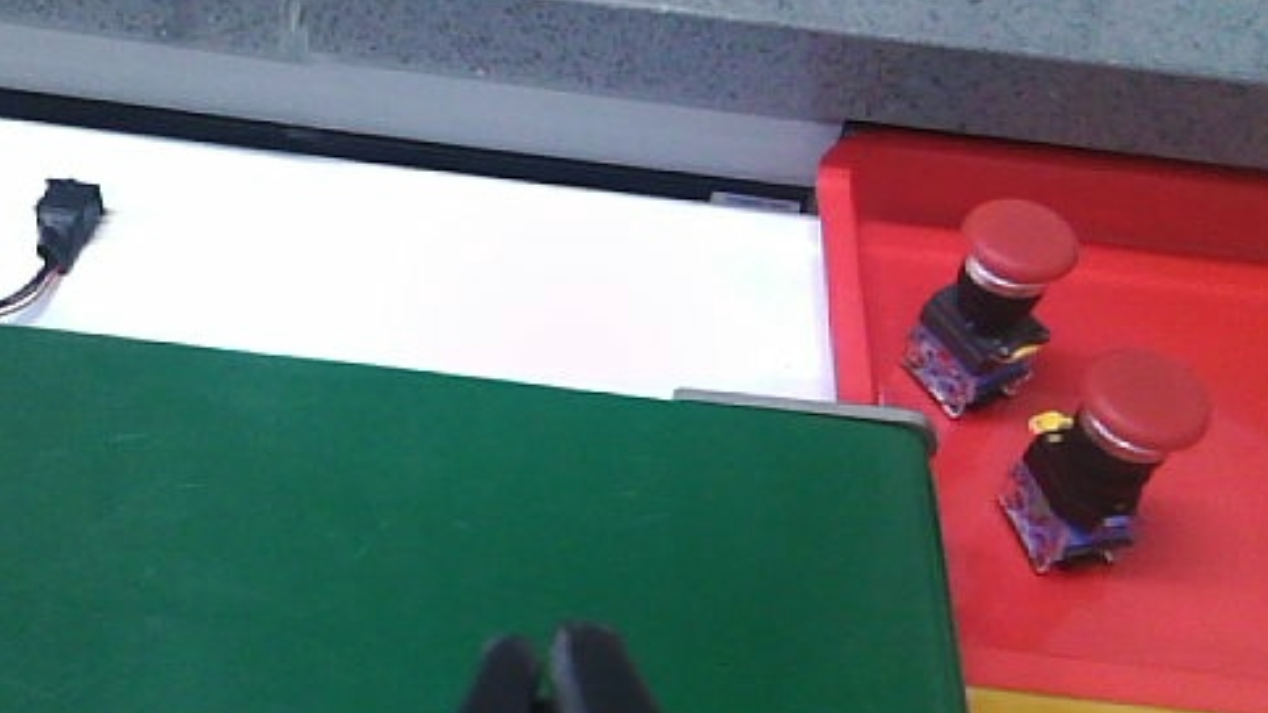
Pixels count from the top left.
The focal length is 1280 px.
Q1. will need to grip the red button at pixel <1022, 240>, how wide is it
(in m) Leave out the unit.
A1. 0.038

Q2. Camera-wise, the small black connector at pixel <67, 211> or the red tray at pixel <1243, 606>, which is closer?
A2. red tray

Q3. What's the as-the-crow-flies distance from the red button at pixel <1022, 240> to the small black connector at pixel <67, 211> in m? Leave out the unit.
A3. 0.355

